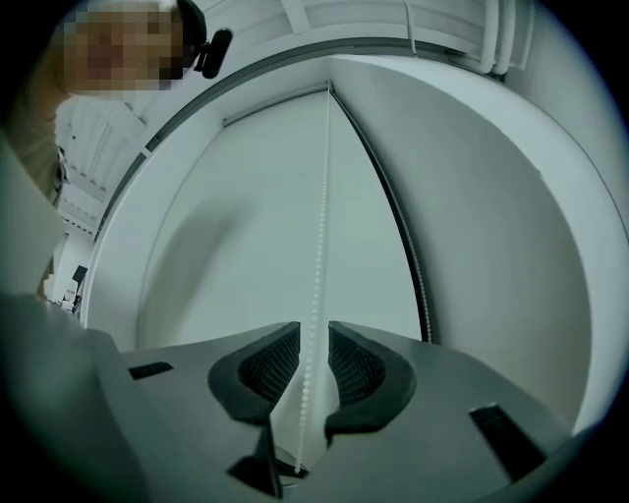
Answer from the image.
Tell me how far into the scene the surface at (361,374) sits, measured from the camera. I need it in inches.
2.6 in
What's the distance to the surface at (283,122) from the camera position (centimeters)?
54.6 cm
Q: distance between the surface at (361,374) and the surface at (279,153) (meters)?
0.515 m
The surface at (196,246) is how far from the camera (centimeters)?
32.2 cm
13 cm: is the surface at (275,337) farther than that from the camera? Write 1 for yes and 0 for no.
0
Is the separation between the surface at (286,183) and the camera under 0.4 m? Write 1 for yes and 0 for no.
1
